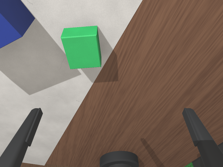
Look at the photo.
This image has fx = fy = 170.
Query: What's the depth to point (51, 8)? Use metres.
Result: Around 0.158 m.
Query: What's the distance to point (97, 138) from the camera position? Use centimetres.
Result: That's 33.1 cm.
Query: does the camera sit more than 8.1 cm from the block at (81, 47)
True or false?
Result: true
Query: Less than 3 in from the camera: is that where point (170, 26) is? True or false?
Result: false
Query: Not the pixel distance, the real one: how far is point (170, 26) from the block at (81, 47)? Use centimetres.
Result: About 9.3 cm apart.
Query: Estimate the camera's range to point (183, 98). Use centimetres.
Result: It's 25.6 cm away.
